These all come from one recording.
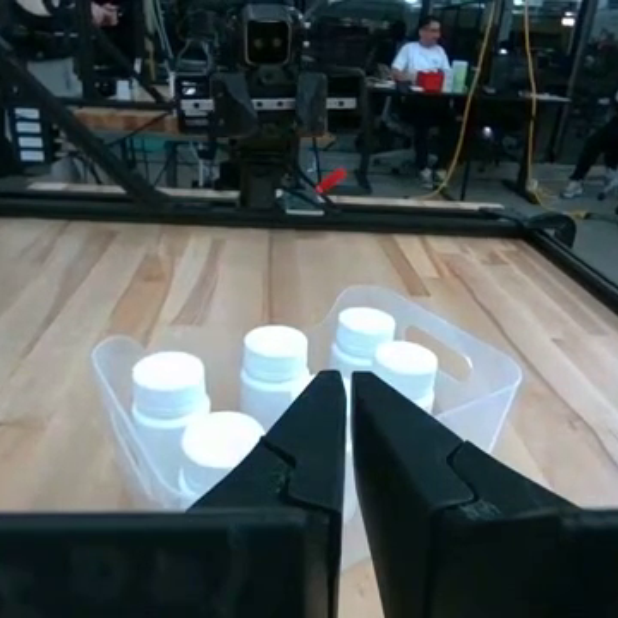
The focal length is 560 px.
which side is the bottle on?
Right
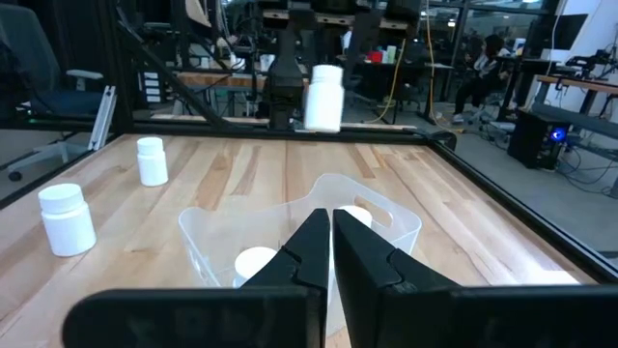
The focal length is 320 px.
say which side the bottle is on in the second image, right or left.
Left
